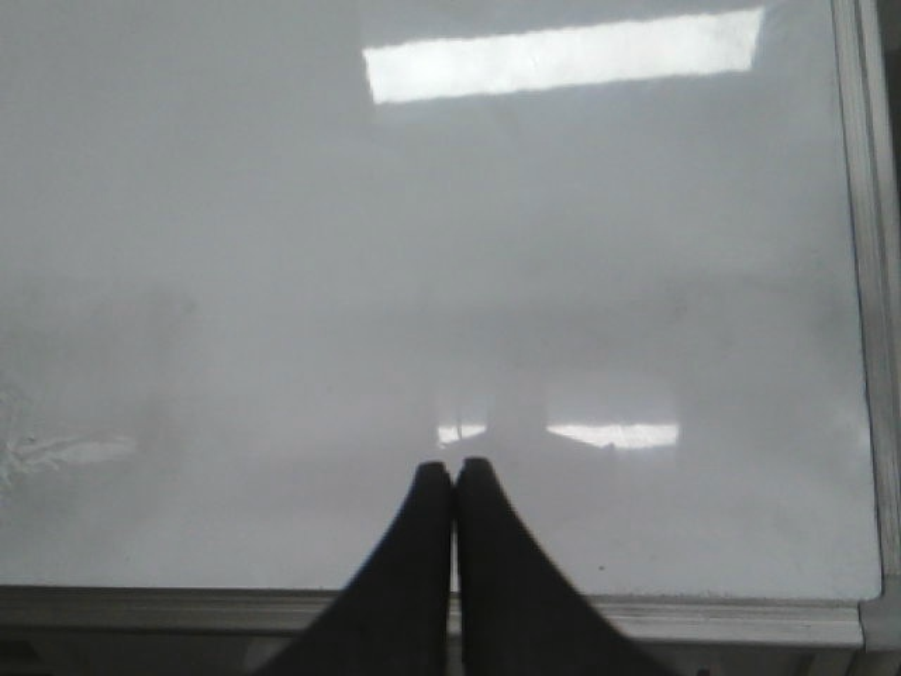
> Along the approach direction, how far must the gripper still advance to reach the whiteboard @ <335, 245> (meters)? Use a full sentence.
Ignoring sideways offset, the whiteboard @ <335, 245> is ahead of the fingertips along the gripper's axis by 0.222 meters.
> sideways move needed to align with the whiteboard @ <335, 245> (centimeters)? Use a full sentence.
The left/right displacement of the whiteboard @ <335, 245> relative to the tool tip is 5.5 centimeters to the left.
